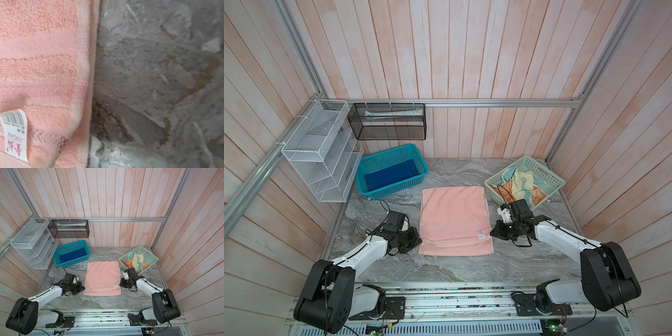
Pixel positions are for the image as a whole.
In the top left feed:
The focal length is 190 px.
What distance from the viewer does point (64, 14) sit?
0.105m

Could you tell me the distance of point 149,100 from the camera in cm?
11.3

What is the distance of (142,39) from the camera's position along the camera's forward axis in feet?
0.352

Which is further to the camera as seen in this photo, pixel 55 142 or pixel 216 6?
pixel 55 142

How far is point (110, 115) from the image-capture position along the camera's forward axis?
0.388ft

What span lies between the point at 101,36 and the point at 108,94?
0.031 metres

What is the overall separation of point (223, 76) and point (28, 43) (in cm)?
9.6

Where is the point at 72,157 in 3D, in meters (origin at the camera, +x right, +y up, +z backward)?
(-0.026, -0.046, -0.128)

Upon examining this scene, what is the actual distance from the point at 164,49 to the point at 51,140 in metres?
0.081

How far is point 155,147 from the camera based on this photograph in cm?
11.7

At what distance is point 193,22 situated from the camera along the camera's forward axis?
102 millimetres

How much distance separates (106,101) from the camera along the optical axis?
11.7 centimetres

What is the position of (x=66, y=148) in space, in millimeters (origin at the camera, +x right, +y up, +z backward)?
(-30, -40, -127)

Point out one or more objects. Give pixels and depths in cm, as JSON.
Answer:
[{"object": "white tag", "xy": [16, 136], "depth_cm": 12.6}]

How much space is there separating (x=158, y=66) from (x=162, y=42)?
1.1 centimetres

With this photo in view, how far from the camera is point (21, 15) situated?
104 mm
